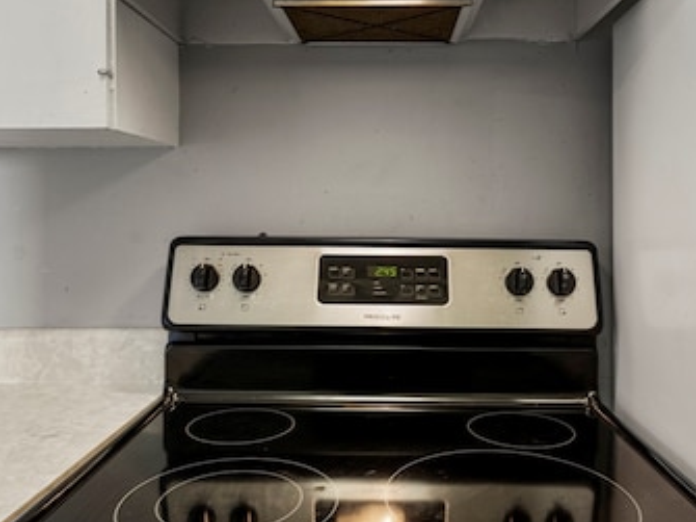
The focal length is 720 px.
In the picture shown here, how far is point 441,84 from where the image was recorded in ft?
4.27

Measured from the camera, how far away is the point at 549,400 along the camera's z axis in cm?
119

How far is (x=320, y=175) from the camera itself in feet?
4.34

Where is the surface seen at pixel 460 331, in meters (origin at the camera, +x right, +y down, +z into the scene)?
(0.19, 0.11, 1.19)

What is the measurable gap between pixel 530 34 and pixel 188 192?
0.69 metres

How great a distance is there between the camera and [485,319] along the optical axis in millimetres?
1184

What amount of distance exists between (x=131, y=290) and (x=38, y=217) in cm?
22

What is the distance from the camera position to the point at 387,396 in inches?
47.2

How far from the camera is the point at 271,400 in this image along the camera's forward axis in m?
1.22

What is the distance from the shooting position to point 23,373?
136cm

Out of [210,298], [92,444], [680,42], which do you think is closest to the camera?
[680,42]

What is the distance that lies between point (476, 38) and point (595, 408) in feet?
2.21

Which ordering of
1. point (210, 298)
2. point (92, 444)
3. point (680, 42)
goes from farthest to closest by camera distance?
point (210, 298), point (92, 444), point (680, 42)

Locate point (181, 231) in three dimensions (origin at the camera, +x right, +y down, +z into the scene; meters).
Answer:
(-0.30, -0.06, 1.35)

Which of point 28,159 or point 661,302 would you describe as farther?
point 28,159

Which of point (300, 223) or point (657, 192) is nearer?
point (657, 192)

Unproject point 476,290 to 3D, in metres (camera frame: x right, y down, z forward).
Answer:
(0.22, 0.05, 1.20)

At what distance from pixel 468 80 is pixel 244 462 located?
769 millimetres

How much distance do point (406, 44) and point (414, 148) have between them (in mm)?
191

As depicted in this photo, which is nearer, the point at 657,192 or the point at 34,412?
the point at 657,192

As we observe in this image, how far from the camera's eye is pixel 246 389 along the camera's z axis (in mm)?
1236

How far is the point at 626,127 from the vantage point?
3.67ft

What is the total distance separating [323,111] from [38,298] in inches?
24.7
